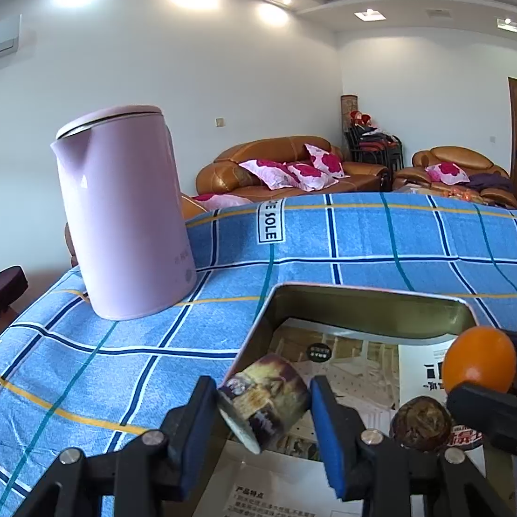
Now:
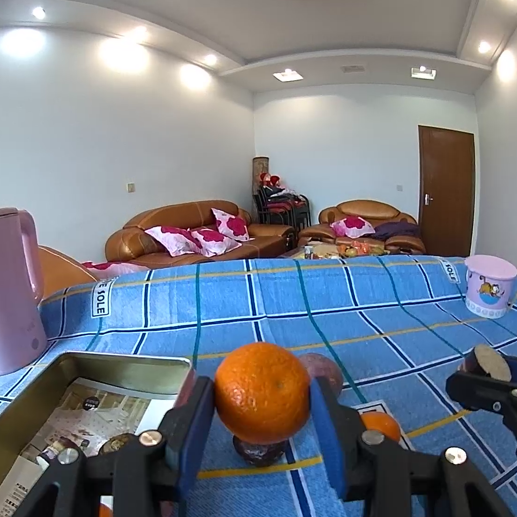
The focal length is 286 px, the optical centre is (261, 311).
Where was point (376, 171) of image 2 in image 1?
[469, 119]
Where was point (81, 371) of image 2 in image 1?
[296, 310]
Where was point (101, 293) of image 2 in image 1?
[270, 216]
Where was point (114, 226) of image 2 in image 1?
[205, 161]
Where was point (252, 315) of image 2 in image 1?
[446, 255]
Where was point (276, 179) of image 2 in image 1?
[367, 118]
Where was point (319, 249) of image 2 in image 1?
[421, 193]
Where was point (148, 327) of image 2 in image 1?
[337, 257]
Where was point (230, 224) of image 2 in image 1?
[325, 161]
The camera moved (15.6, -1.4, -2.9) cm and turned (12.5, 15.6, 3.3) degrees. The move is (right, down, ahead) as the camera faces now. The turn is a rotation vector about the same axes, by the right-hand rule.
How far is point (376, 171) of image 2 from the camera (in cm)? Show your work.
In image 1: (469, 119)
Lens distortion: too large to triangulate
Depth: about 356.1 cm
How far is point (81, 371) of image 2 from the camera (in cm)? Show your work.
In image 1: (296, 310)
Lens distortion: too large to triangulate
Depth: about 25.0 cm
